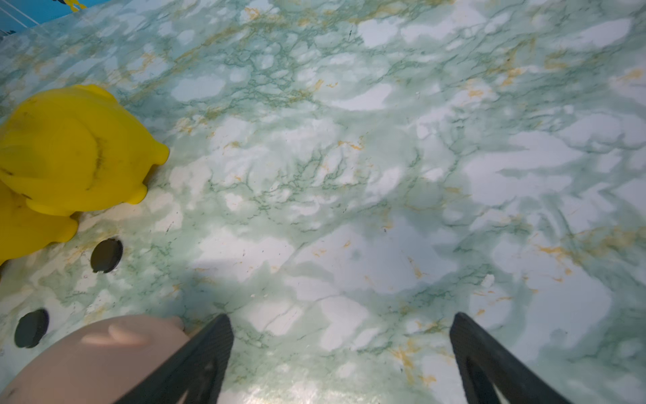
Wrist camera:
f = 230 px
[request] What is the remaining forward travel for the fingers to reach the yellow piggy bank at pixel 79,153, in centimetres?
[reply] The approach-axis offset between the TCP and the yellow piggy bank at pixel 79,153 is 13 cm.
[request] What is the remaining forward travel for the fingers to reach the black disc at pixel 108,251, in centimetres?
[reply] The approach-axis offset between the TCP and the black disc at pixel 108,251 is 13 cm.
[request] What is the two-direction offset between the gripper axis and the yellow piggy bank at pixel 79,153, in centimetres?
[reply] In the gripper's own frame, pointing the fingers straight at the yellow piggy bank at pixel 79,153 calls for a shift of 23 cm left and 3 cm up.
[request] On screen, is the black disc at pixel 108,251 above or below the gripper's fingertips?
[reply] In the image, the black disc at pixel 108,251 is above the gripper's fingertips.
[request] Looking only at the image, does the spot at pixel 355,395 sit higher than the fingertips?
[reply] No.
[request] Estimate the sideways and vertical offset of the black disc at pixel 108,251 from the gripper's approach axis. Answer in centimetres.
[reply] The sideways and vertical offset from the gripper's axis to the black disc at pixel 108,251 is 25 cm left and 7 cm down.
